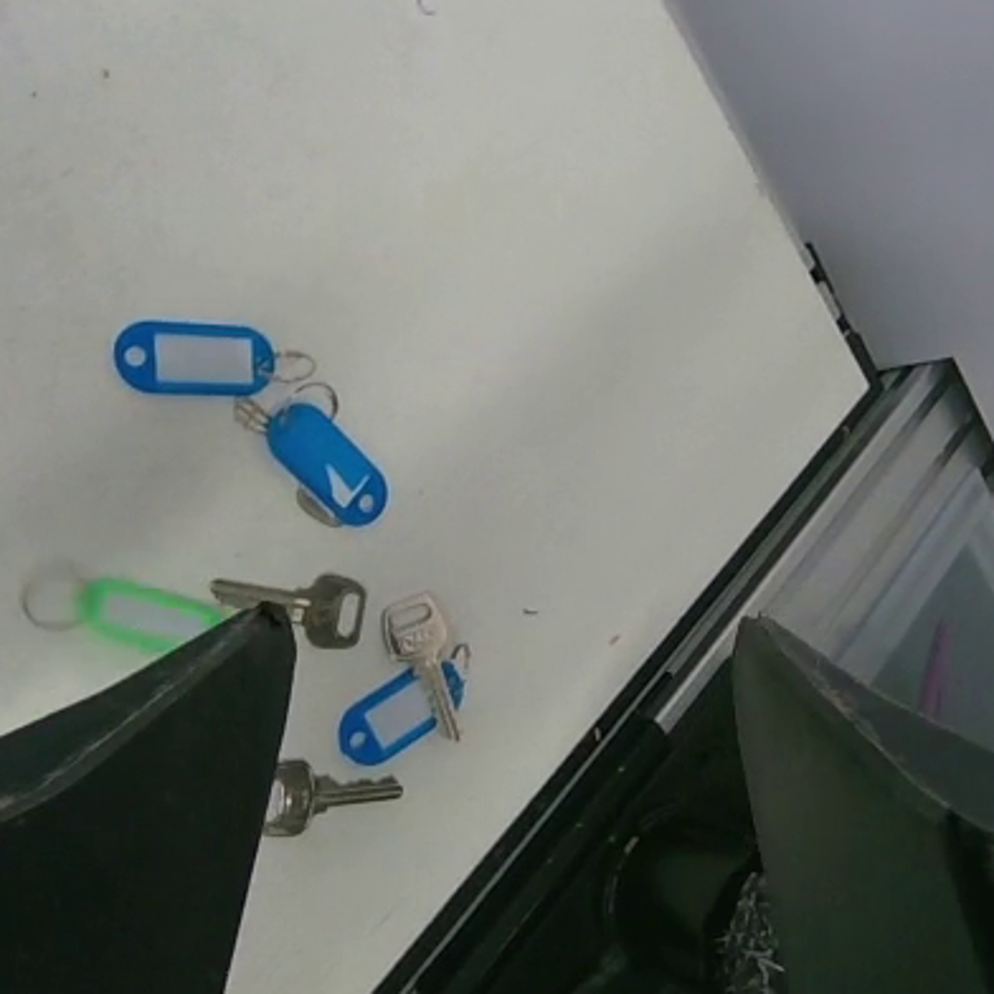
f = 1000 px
lateral correction for the small silver key at (305,792): Left
fingertip advance needed to reach the small silver key at (305,792): 55 mm
TCP to the key tag at (166,356) along tool axis: 146 mm
gripper lateral delta to the key tag at (166,356): 111 mm to the left
